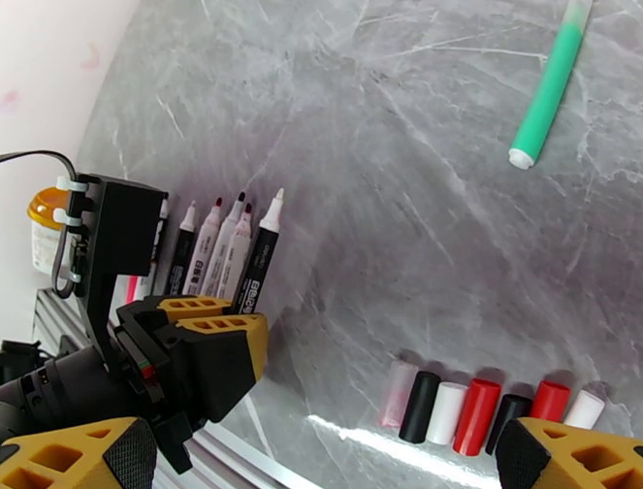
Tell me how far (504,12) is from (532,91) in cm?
6.7

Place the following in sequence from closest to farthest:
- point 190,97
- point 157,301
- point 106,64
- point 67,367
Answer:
1. point 67,367
2. point 157,301
3. point 190,97
4. point 106,64

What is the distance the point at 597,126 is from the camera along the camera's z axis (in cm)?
17.5

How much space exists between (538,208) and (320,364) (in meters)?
0.16

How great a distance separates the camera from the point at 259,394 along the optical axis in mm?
278

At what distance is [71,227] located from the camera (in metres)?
0.16

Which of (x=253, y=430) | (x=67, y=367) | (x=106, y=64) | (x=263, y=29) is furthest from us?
(x=106, y=64)

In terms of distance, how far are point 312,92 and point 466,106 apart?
124 mm

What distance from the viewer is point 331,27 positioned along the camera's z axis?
30.4 cm

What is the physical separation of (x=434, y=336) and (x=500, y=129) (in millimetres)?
122

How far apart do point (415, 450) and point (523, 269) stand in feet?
0.38

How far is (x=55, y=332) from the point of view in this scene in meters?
0.55

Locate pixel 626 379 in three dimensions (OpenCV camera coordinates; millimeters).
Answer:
(149, 66, 147)

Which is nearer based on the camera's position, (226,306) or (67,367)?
(67,367)

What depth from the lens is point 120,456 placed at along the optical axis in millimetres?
75

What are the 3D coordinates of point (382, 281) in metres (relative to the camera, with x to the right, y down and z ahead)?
(0.036, 0.022, 0.239)

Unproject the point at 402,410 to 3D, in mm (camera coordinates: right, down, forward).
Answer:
(44, 89, 206)

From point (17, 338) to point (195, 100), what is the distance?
0.62 metres

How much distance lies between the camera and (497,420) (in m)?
0.17

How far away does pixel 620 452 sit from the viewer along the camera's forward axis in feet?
0.20

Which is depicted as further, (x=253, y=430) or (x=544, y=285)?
(x=253, y=430)

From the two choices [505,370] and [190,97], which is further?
[190,97]

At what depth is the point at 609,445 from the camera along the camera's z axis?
64 millimetres
